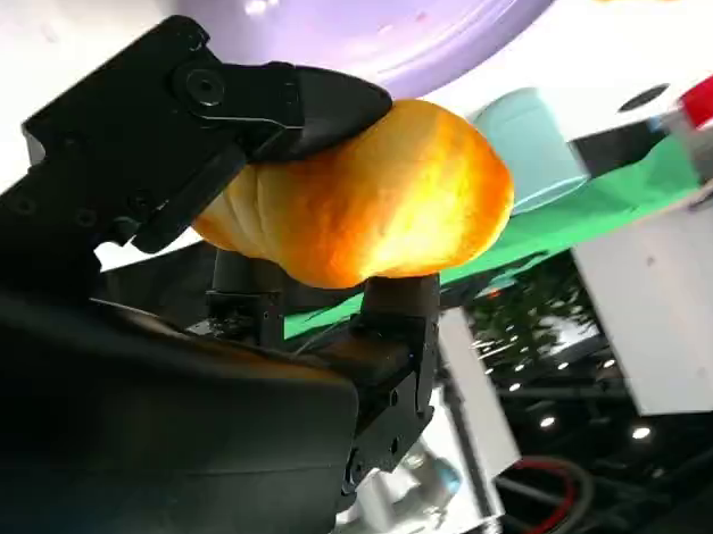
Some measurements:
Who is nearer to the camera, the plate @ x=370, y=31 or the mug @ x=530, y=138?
The plate is nearer the lens.
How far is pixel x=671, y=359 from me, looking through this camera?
Estimated at 2.30 m.
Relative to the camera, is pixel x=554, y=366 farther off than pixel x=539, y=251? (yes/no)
Yes.
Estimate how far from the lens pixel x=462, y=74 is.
0.28 m from the camera.
